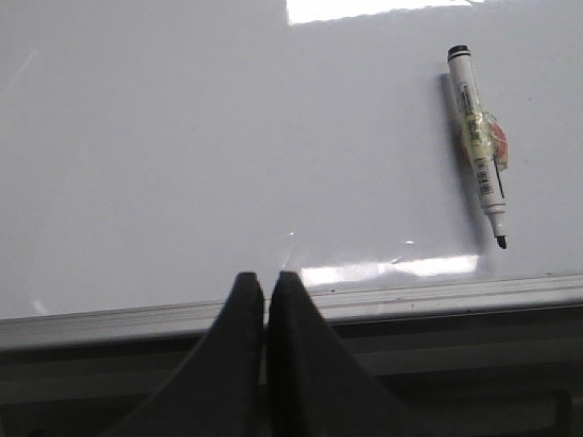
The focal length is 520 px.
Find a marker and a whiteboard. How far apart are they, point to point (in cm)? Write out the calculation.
Marker: at (478, 143), depth ≈ 33.5 cm
Whiteboard: at (138, 139), depth ≈ 37.2 cm
Difference in the image plane ≈ 22.6 cm
Depth difference = 37.2 - 33.5 = 3.7 cm
Straight-line distance = sqrt(difference in the image plane^2 + depth difference^2) = sqrt(22.6^2 + 3.7^2) = 22.9 cm
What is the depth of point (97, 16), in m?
0.40
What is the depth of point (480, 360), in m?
0.36
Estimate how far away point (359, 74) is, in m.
0.38
